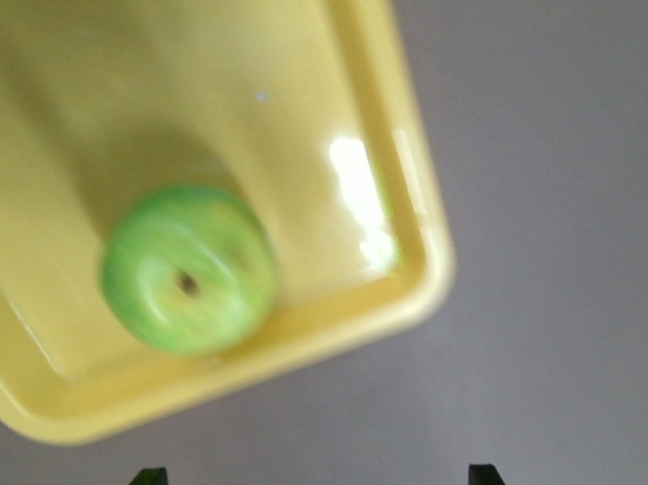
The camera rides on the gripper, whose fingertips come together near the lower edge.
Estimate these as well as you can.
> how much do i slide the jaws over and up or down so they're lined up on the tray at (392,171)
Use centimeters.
Right: 3.3 cm, up: 10.9 cm
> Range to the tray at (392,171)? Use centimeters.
Approx. 26.7 cm
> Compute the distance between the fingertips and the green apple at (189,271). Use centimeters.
Approx. 10.3 cm
